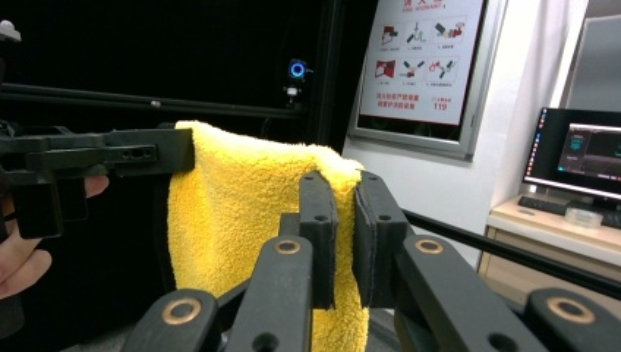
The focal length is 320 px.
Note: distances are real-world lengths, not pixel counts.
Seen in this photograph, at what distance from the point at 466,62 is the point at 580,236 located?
0.737 meters

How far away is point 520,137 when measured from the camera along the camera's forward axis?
4.355 ft

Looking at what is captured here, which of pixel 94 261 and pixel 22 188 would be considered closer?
pixel 22 188

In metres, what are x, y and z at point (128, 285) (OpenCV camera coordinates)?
(-0.752, 0.453, 1.309)

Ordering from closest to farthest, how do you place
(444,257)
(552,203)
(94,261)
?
(444,257)
(94,261)
(552,203)

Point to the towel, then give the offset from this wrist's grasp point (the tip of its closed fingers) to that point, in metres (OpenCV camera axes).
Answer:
(242, 220), offset (-0.039, 0.014, 0.030)

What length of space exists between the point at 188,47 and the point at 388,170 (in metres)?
1.013

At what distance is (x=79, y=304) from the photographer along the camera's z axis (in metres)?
1.192

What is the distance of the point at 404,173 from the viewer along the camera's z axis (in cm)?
148.6

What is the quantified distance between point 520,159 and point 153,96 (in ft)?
4.997

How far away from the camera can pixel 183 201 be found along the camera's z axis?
17.9 centimetres

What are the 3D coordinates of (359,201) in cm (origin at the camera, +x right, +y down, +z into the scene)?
(1.4, 0.7, 9.2)

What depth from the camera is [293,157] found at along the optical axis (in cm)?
12.4

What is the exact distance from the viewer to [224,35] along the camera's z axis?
1.186 metres

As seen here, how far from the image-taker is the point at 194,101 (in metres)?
1.110

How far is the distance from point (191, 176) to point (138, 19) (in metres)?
1.034

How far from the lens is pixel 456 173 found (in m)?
1.322

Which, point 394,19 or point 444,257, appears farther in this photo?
point 394,19
